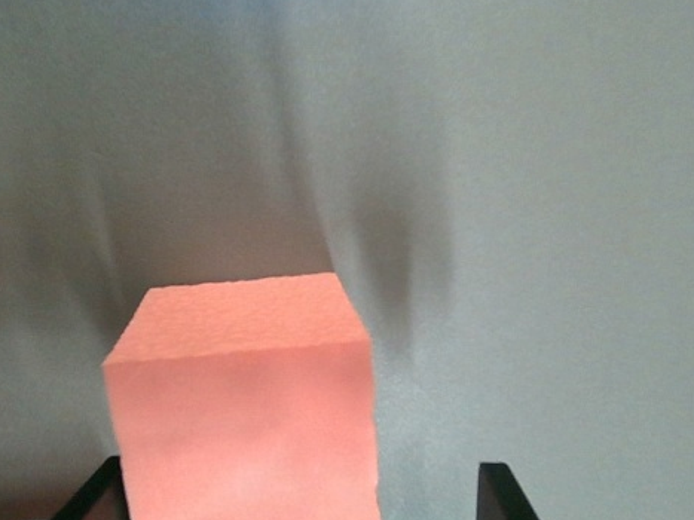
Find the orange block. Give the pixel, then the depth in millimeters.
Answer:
(245, 431), 118 millimeters

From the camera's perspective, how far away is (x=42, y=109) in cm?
16.2

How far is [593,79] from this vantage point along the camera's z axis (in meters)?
0.18

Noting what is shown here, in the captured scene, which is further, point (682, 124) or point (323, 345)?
point (682, 124)

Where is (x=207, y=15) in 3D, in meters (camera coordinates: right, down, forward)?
(-0.039, -0.068, 0.162)

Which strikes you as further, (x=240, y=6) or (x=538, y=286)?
(x=538, y=286)

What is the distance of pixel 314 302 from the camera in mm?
150

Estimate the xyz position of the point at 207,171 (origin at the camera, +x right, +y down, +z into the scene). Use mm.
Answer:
(-42, -26, 172)

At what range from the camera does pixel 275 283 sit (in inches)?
6.86

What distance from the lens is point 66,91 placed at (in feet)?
0.53

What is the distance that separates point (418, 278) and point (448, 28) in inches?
3.02

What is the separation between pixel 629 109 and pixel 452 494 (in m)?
0.15

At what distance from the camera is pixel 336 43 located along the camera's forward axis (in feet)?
0.55

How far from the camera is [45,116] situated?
0.16 meters

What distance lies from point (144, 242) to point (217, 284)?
0.03 meters

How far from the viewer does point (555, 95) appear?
7.10 inches

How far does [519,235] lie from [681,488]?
0.429 ft
